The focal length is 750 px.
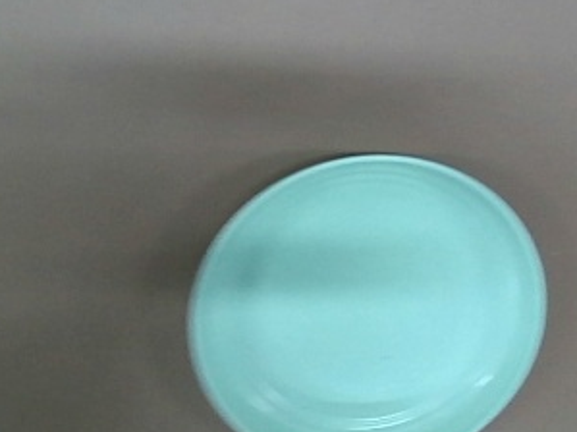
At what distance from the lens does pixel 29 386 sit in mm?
447

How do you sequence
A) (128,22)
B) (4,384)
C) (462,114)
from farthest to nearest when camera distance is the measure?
(4,384) → (462,114) → (128,22)

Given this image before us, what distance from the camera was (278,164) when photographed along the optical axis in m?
0.412

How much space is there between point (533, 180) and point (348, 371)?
158 millimetres

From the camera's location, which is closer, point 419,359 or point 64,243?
point 64,243

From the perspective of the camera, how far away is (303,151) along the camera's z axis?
411mm

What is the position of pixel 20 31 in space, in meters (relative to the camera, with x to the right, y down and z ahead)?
(-0.133, -0.092, 0.382)

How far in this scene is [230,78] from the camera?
395 millimetres

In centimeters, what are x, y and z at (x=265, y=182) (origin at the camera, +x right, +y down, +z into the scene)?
(-1.2, -1.9, 41.5)

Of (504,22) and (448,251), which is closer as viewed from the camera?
(504,22)

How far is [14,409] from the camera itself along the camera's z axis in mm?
451

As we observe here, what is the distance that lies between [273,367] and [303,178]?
119 millimetres

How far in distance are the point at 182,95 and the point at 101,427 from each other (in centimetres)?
20.9

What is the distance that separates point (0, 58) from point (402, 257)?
9.38 inches

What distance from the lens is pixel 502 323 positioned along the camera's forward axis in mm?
441

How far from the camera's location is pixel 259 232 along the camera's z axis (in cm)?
41.7

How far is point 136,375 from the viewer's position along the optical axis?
44.9 cm

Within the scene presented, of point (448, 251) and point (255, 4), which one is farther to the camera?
point (448, 251)

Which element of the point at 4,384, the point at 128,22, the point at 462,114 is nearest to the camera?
the point at 128,22

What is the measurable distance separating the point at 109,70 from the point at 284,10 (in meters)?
0.095

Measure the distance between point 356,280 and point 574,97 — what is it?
0.161 meters

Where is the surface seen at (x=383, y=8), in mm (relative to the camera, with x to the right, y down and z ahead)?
(50, -108, 388)

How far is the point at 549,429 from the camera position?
483mm
